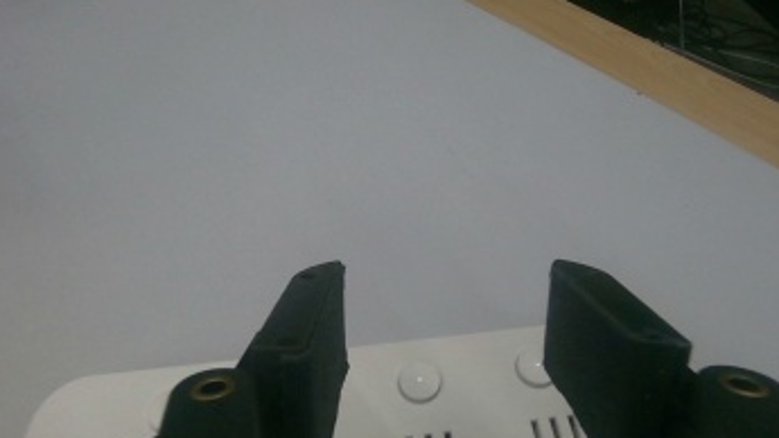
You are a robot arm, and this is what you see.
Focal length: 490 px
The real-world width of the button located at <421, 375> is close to 14 millimeters.
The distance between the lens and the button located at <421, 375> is 168 millimeters.
